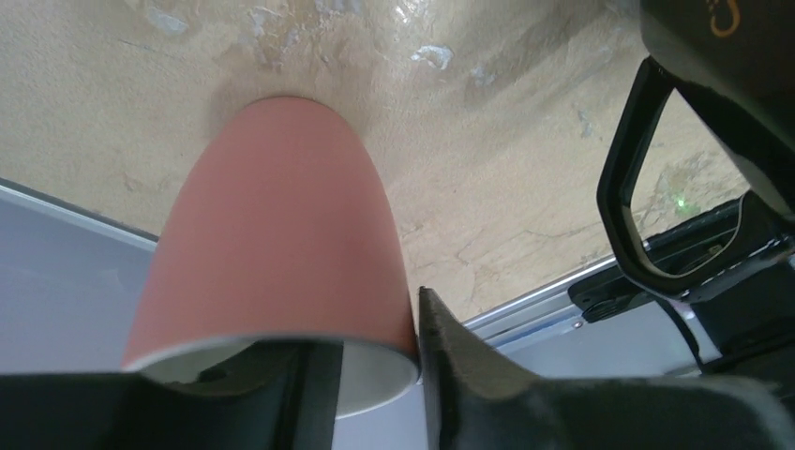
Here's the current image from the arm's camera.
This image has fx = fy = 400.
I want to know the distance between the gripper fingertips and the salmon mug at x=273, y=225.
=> approximately 2.3 in
